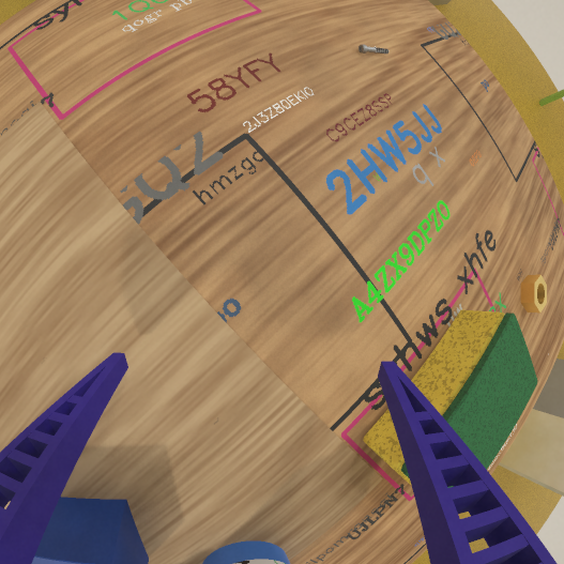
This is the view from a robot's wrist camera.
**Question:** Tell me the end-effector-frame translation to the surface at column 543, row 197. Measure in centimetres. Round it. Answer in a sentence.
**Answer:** It needs 26 centimetres right, 7 centimetres up and 15 centimetres forward.

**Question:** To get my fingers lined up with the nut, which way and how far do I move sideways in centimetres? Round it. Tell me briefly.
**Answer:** About 20 centimetres right.

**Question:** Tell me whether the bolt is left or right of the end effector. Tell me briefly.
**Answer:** right

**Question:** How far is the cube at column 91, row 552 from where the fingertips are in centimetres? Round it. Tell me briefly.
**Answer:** About 10 centimetres from the cube at column 91, row 552.

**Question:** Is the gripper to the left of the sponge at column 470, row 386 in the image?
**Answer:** Yes

